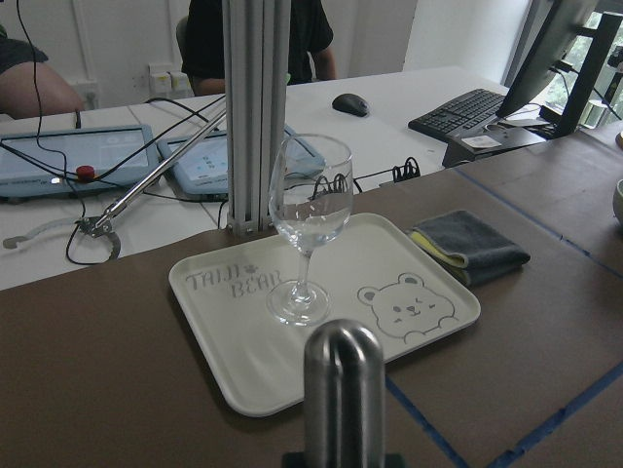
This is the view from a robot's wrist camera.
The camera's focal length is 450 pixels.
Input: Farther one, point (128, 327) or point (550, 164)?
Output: Point (550, 164).
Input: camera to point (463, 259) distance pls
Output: 56 cm.
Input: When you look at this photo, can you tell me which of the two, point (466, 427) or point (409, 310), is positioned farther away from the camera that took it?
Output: Point (409, 310).
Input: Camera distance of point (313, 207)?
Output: 41 cm.
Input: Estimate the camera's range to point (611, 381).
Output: 46 cm.
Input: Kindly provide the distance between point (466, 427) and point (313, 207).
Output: 24 cm.
